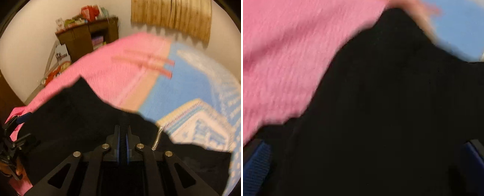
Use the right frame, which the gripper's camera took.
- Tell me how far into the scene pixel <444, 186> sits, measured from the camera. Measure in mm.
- Roughly 119 mm
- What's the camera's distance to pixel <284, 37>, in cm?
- Roughly 24.6 cm
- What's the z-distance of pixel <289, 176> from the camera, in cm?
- Roughly 11.0 cm
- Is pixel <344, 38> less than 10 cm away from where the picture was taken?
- Nope
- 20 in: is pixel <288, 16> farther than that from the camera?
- Nope
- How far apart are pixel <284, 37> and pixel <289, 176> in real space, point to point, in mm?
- Roughly 183 mm
